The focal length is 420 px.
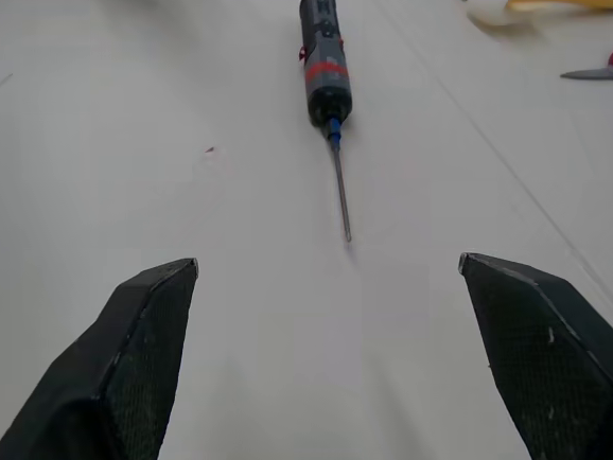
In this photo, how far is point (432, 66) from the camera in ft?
1.353

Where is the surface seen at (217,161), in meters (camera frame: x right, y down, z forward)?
(-0.061, -0.048, 0.289)

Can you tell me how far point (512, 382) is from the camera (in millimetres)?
79

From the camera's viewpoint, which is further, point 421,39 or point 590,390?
point 421,39

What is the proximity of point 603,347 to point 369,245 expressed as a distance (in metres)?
0.207

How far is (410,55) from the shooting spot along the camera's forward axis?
41.5cm

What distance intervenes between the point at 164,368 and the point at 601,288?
0.316 metres

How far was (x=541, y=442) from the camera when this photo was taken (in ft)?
0.232

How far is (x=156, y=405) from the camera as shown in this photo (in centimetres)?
7.1

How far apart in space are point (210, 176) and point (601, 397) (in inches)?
9.94

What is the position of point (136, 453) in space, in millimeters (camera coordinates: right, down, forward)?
(-26, 34, 63)

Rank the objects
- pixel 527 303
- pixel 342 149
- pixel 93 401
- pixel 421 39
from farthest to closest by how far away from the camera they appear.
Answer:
pixel 421 39 → pixel 342 149 → pixel 527 303 → pixel 93 401

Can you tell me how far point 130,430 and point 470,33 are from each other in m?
0.515

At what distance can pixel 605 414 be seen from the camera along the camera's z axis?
58 mm

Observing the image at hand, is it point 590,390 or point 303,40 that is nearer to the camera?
point 590,390

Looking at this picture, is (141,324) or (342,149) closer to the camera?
(141,324)

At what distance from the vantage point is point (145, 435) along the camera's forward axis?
6.6 cm

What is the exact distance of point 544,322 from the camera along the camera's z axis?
0.230 ft

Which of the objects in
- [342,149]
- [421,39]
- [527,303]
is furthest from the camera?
[421,39]

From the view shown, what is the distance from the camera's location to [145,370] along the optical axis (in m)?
0.067

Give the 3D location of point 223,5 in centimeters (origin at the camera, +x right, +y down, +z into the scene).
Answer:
(-8.1, -21.9, 40.1)

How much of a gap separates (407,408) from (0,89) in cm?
33.9
